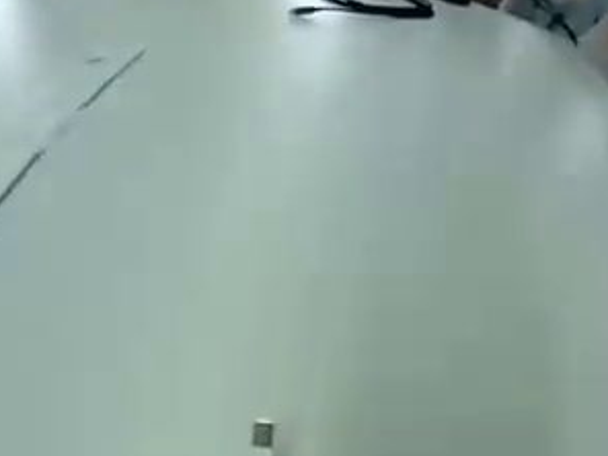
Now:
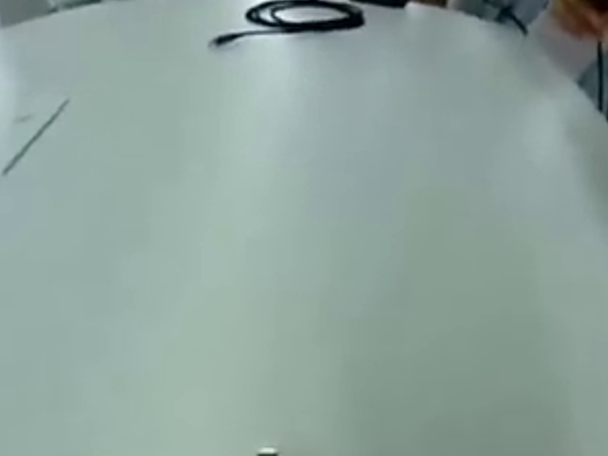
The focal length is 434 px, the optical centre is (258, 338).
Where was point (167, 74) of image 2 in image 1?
[245, 37]
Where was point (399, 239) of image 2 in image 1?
[487, 213]
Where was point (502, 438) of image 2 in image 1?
[581, 400]
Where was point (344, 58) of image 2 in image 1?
[409, 45]
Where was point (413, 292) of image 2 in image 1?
[504, 262]
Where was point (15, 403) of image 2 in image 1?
[107, 332]
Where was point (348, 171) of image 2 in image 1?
[436, 146]
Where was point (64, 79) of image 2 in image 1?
[134, 30]
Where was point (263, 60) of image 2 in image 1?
[340, 36]
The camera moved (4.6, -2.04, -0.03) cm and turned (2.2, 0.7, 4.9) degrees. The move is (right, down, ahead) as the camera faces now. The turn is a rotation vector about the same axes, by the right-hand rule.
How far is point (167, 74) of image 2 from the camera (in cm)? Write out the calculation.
Match in image 1: (245, 37)
Lens distortion: too large to triangulate
Estimated depth ~ 34.7 cm
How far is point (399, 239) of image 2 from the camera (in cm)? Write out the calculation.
Match in image 1: (487, 213)
Lens distortion: too large to triangulate
Estimated depth ~ 21.9 cm
